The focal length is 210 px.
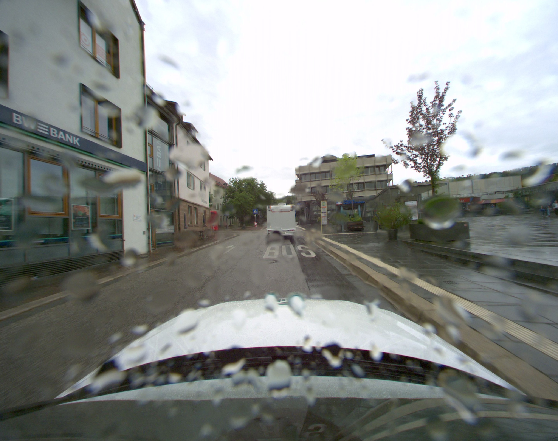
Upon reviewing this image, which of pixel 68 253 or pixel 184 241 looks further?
pixel 184 241

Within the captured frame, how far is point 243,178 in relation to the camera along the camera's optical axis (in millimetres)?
50139

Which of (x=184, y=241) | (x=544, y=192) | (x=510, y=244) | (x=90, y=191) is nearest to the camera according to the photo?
(x=510, y=244)

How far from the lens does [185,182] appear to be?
53.0ft

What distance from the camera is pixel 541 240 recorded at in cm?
709

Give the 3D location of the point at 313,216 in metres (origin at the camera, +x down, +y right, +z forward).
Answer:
(-0.67, 6.91, 46.98)

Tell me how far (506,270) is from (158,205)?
54.8ft

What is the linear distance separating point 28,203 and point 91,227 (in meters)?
2.06

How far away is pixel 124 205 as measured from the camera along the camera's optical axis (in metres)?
9.30

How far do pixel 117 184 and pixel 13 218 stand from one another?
3642 millimetres

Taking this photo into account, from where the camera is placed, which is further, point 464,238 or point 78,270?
point 464,238

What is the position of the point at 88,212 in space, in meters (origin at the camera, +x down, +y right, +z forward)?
(-0.26, -7.31, 7.86)

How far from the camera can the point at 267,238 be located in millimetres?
16808

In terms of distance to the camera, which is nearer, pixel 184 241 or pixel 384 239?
pixel 384 239

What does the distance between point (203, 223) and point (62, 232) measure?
40.6ft

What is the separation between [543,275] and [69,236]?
12496 millimetres

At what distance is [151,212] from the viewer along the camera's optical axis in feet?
38.3

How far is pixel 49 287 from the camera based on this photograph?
16.7 ft

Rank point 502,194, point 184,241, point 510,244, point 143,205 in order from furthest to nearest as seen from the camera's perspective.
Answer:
1. point 502,194
2. point 184,241
3. point 143,205
4. point 510,244

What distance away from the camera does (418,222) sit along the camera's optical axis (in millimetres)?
9243

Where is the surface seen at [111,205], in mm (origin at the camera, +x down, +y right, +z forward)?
(-613, -7512, 9148)

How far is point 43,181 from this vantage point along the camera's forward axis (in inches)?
266

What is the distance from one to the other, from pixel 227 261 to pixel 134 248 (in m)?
5.09
